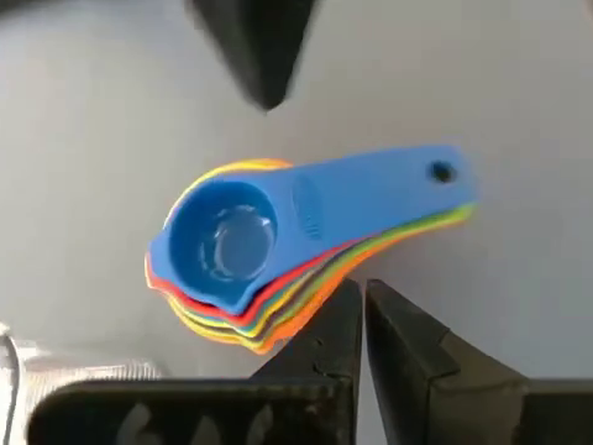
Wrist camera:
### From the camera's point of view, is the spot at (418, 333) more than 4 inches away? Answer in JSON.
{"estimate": false}

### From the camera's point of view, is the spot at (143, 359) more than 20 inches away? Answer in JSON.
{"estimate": false}

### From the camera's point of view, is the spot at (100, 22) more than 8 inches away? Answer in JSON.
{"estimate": true}

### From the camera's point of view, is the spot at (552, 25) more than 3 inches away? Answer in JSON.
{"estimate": true}

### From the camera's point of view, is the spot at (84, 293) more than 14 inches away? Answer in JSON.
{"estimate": false}

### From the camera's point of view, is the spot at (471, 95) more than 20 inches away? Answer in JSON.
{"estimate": false}

